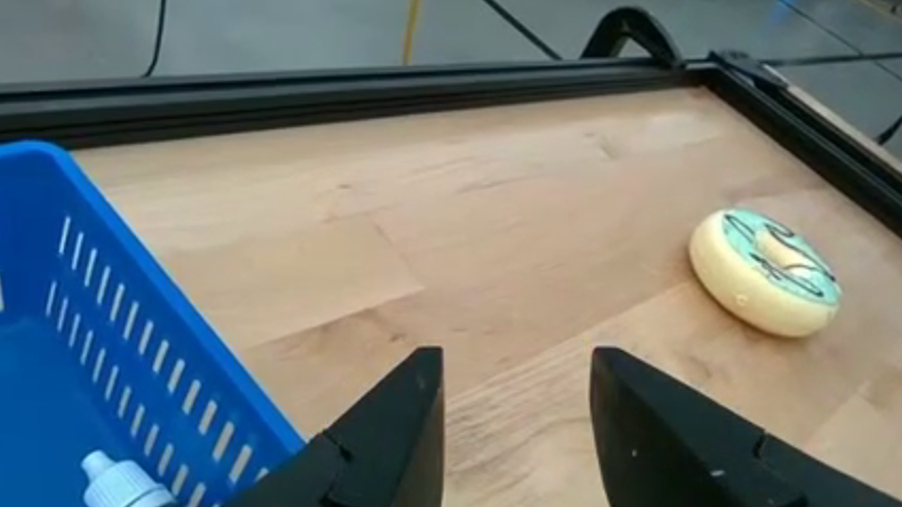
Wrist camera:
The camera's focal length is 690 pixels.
Question: Is it true that the green-and-white donut is anywhere but the left half of the image? Answer in JSON.
Answer: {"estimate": "yes"}

Question: If you covered the right half of this photo with your hand, would most of the green-and-white donut still be visible? Answer in JSON.
Answer: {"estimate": "no"}

